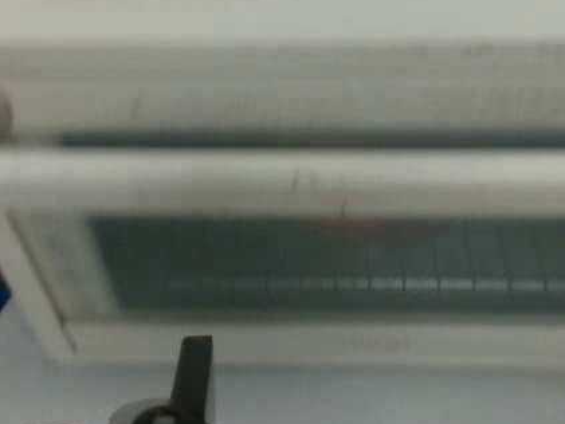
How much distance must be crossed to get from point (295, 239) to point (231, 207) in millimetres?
133

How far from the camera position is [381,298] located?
19.51 inches

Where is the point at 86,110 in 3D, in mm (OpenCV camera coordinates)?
(-82, -43, 340)

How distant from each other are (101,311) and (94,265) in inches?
2.09

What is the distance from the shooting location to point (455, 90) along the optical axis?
333 millimetres

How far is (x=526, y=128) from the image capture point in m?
0.349

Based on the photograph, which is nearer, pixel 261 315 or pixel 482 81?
pixel 482 81

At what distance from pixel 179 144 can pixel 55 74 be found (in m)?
0.060

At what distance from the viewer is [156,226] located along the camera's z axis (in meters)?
0.418

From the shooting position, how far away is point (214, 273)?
0.463 m

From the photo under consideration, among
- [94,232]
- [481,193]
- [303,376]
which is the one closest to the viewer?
[481,193]

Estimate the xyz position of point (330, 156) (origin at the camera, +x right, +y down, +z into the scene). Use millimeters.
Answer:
(19, -22, 319)

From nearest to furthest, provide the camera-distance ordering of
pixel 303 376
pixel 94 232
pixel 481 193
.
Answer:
pixel 481 193
pixel 94 232
pixel 303 376

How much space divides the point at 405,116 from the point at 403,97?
1.0cm

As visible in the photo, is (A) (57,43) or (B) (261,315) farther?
(B) (261,315)

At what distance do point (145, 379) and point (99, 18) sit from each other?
29.8 cm

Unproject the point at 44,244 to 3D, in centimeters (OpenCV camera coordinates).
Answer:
(-12.2, 1.7, 41.6)

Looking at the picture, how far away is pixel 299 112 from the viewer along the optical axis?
0.340 metres

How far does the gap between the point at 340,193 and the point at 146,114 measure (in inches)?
3.54

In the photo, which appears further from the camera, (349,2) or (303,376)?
(303,376)

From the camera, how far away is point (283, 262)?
463 mm

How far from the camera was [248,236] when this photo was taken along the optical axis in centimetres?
44.0

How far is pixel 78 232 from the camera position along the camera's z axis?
0.410 m
